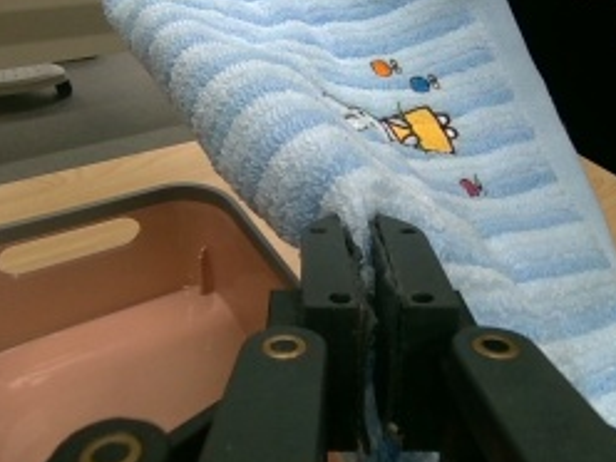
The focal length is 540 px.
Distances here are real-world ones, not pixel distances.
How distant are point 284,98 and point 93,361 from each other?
26.3 cm

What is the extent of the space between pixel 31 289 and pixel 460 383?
0.324 m

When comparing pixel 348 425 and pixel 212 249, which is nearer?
pixel 348 425

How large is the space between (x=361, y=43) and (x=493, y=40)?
0.168 feet

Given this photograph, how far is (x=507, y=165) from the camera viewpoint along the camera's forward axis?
0.189 m

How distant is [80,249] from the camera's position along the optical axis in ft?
1.391

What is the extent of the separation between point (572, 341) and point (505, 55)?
4.23 inches

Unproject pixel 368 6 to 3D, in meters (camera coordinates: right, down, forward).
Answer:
(0.024, -0.087, 0.209)

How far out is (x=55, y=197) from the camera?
0.471 meters

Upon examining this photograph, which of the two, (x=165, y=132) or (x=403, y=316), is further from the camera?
(x=165, y=132)

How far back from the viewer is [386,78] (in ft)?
0.644

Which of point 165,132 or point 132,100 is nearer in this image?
point 165,132

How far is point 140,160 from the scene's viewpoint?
1.722 feet

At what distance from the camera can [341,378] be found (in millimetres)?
81

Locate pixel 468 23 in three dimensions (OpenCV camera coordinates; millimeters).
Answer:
(62, -80, 208)

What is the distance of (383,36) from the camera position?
0.671 ft

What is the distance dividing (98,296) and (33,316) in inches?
1.58

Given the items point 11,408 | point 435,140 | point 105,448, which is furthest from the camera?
point 11,408

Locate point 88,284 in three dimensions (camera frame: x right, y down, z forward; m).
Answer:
(-0.142, 0.035, 0.348)

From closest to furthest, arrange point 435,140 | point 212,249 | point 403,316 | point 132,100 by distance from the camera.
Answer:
point 403,316
point 435,140
point 212,249
point 132,100

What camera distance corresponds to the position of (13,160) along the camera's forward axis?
4.950ft

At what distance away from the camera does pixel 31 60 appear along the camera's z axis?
129.9 centimetres

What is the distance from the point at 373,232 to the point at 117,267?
10.95 inches
